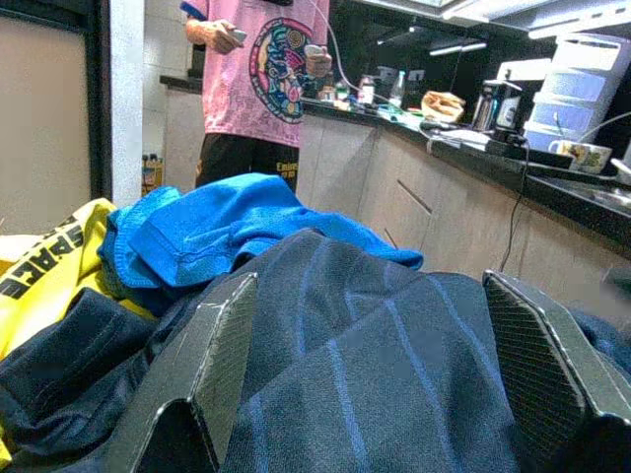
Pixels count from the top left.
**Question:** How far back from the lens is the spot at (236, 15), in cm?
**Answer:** It's roughly 126.4 cm from the lens.

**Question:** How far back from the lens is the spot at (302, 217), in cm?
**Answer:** It's roughly 23.9 cm from the lens.

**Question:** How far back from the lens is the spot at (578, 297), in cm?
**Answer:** It's roughly 72.9 cm from the lens.

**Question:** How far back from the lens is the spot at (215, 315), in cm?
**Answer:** It's roughly 8.4 cm from the lens.

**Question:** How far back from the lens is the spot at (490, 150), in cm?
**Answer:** It's roughly 102.3 cm from the lens.

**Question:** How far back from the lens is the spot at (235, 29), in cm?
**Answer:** It's roughly 116.3 cm from the lens.

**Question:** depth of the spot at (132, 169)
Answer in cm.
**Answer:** Depth: 110.8 cm.

